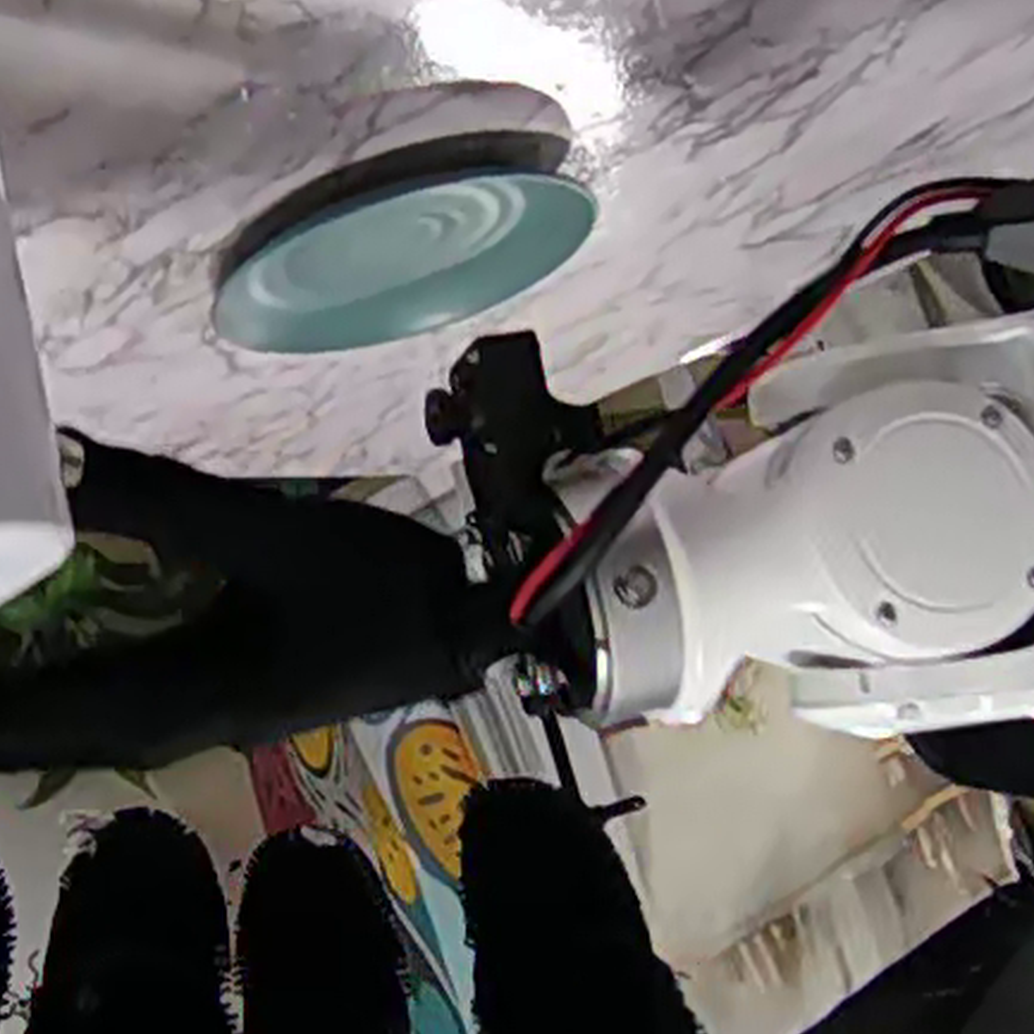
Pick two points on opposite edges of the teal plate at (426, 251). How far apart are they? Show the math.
True size ≈ 18.0 cm
Opposite edges: (213, 323), (593, 201)
Apparent size = √((593 - 213)² + (323 - 201)²) = 399 px
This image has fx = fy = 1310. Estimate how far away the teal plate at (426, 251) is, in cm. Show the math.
Depth = focal length · true size / apparent size = 1310 · 18.0 / 399 = 59.1 cm
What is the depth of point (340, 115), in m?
0.48
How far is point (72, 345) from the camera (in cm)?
63.1
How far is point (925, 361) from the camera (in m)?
0.37
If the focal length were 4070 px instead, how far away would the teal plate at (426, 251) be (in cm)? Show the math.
Depth = focal length · true size / apparent size = 4070 · 18.0 / 399 = 183.6 cm
